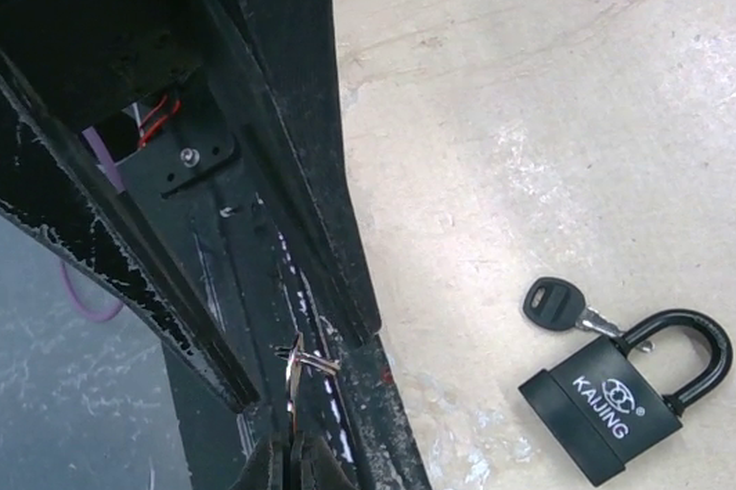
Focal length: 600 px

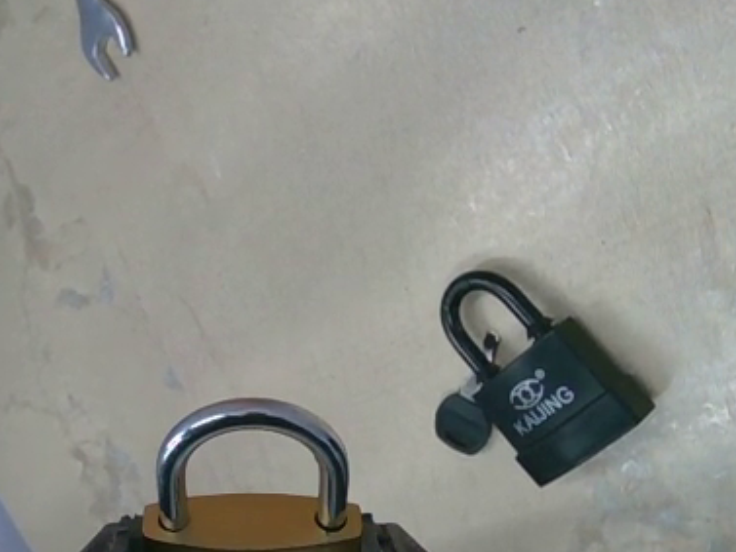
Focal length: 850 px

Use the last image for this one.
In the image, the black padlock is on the right.
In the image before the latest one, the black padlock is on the right.
